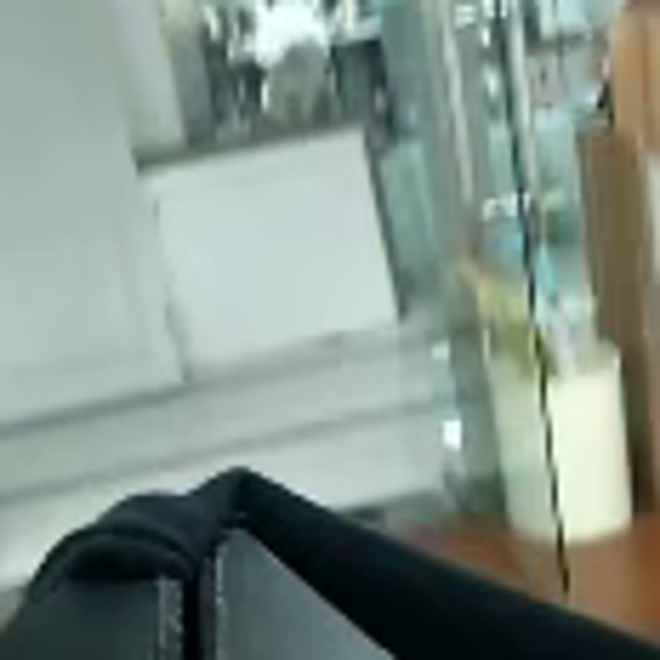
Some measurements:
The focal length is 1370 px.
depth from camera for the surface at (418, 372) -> 2.91 meters
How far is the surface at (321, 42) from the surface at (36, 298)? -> 0.75 meters
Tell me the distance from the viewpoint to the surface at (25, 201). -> 2.60 meters
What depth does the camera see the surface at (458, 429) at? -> 2.94 meters
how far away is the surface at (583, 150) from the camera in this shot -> 2.84 meters
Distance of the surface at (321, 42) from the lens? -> 2.68 meters
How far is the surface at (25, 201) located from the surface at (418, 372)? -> 0.90 meters
